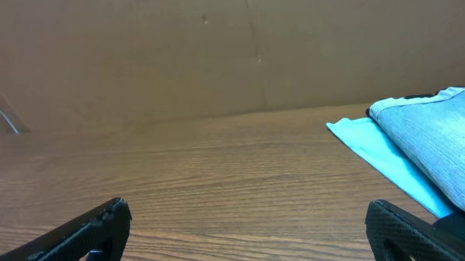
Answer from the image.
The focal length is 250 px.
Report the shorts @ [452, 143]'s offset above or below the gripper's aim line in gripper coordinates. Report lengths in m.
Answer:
0.084 meters down
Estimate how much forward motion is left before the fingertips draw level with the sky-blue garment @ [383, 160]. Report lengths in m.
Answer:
0.256 meters
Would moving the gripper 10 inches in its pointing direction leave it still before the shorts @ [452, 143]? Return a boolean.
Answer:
False
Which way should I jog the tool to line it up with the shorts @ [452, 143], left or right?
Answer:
Right
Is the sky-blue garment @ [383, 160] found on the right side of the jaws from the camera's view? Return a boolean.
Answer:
True
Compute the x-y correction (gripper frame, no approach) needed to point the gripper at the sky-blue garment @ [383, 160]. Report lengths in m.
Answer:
0.207 meters to the right, 0.146 meters down
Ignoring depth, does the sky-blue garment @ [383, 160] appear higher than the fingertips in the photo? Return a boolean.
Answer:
True
